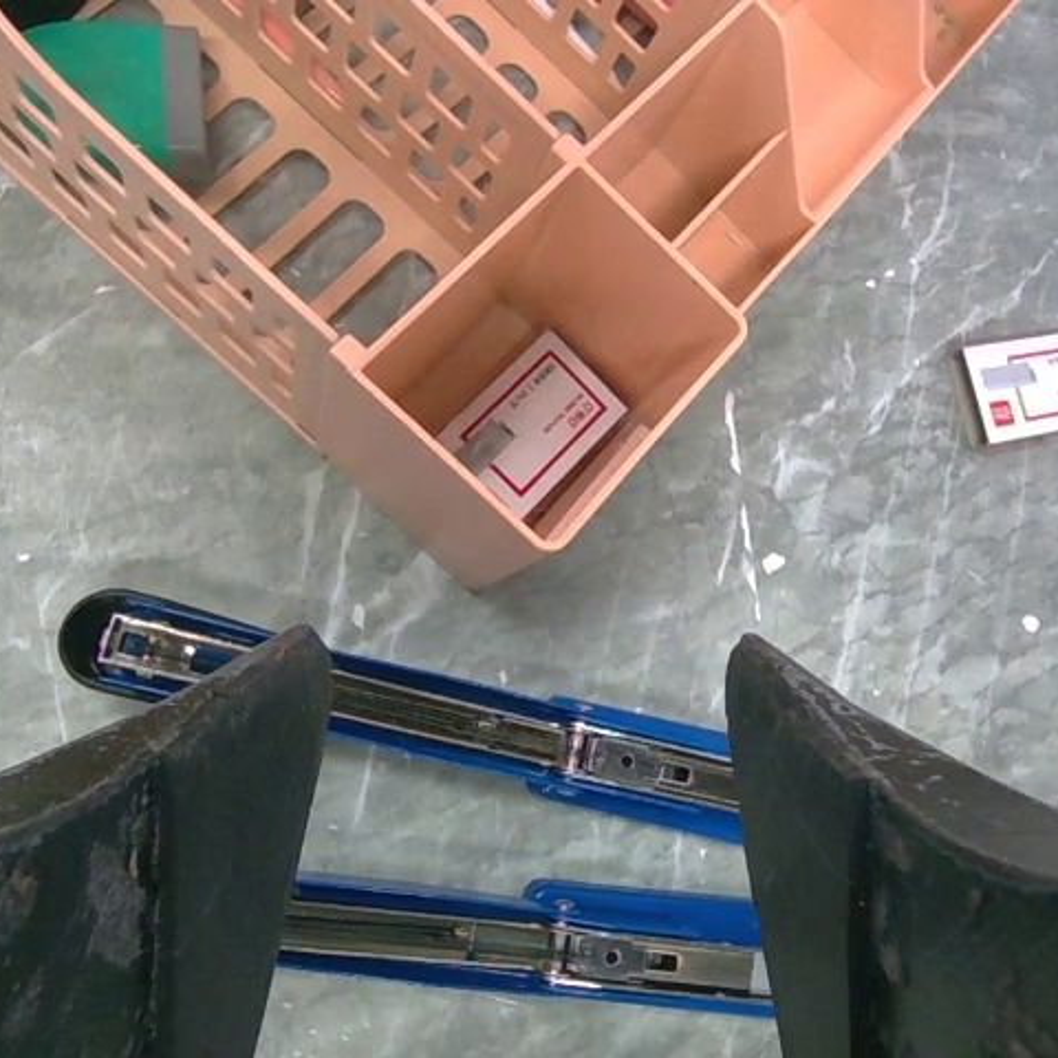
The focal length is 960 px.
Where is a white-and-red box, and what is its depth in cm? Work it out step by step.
Location: (543, 397)
Edge pixels: (493, 384), (576, 467)
Size in pixels = √((576 - 493)² + (467 - 384)²) = 117 px
Real size ≈ 3.7 cm
Distance = focal length × real size / size in pixels = 960 × 3.7 / 117 = 30.4 cm
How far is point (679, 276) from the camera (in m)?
0.25
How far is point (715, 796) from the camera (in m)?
0.30
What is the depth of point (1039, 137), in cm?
41.1
